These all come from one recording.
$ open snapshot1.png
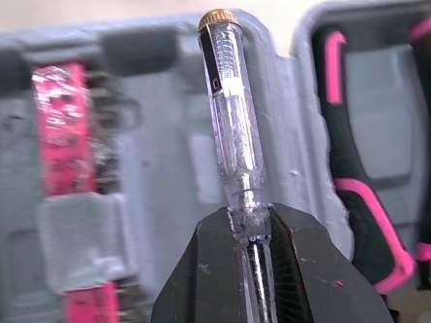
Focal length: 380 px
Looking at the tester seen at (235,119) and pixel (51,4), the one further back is pixel (51,4).
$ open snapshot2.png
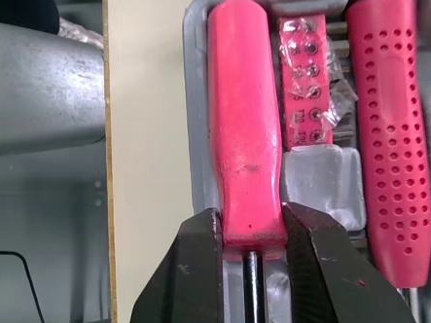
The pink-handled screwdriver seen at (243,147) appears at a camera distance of 10.5 cm.
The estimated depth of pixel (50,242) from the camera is 82.0 cm.
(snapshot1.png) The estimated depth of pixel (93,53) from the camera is 13.5 cm.
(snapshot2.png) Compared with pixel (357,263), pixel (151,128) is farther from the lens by 8.4 cm.
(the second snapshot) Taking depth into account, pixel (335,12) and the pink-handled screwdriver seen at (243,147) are 6.6 cm apart.
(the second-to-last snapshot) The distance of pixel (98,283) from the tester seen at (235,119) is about 7.0 cm.
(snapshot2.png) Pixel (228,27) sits 12.3 cm from the camera.
